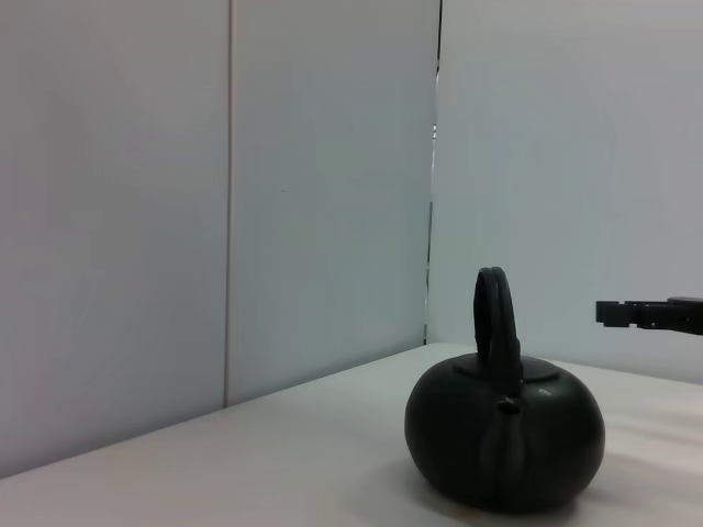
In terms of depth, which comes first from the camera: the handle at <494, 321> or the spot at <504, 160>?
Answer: the handle at <494, 321>
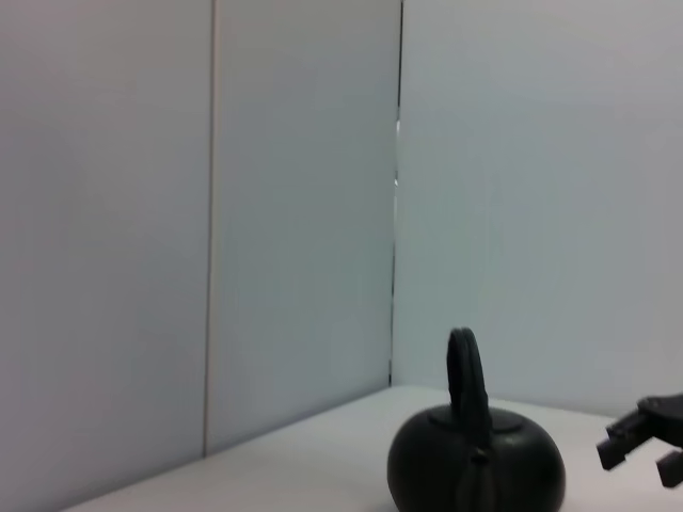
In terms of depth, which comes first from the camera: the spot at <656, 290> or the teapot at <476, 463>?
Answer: the teapot at <476, 463>
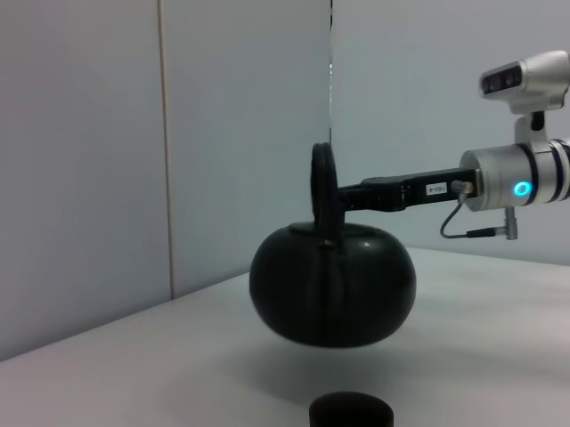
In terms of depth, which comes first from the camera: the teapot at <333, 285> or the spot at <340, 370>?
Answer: the teapot at <333, 285>
